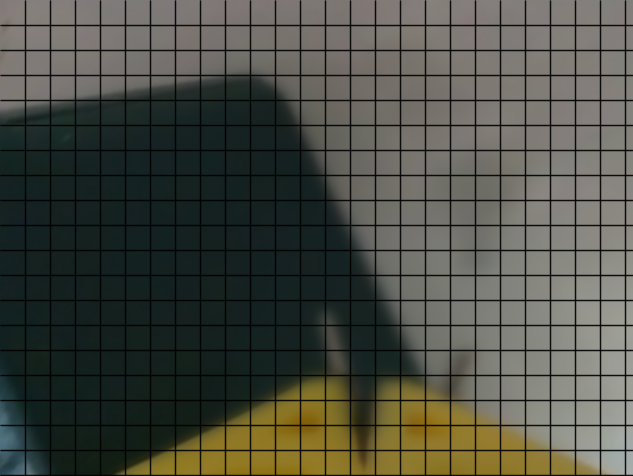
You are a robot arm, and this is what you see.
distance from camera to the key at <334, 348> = 12.6 centimeters
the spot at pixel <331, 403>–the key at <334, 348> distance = 4.0 centimeters
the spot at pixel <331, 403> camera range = 8.7 centimeters
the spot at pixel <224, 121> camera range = 12.9 centimeters
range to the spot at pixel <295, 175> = 13.8 centimeters
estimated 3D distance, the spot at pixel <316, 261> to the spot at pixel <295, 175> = 1.6 centimeters
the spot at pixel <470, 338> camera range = 14.1 centimeters
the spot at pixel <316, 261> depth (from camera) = 13.3 centimeters
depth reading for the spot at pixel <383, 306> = 14.6 centimeters
